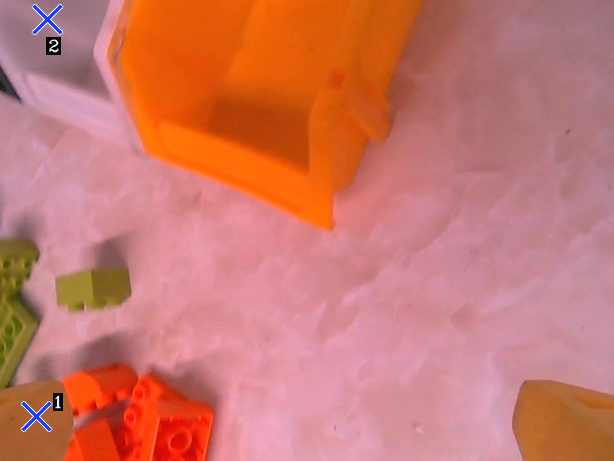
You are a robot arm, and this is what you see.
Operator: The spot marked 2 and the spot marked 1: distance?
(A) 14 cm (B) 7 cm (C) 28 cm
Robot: (C) 28 cm
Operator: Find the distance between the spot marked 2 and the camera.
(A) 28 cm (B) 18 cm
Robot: (A) 28 cm
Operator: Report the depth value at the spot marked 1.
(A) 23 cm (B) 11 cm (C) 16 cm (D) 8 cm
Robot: (D) 8 cm
